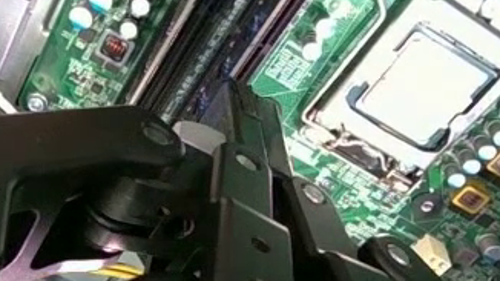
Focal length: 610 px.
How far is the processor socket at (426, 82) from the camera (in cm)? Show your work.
Actual span: about 4.9 cm
Opposite edges: (361, 42), (481, 116)
Span in pixels = sqrt((481 - 361)^2 + (116 - 42)^2) = 141 px
Distance = focal length * actual span / span in pixels = 610 * 4.9 / 141 = 21.2 cm
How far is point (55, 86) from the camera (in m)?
0.226
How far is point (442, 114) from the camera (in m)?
0.208
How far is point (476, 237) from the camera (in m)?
0.242
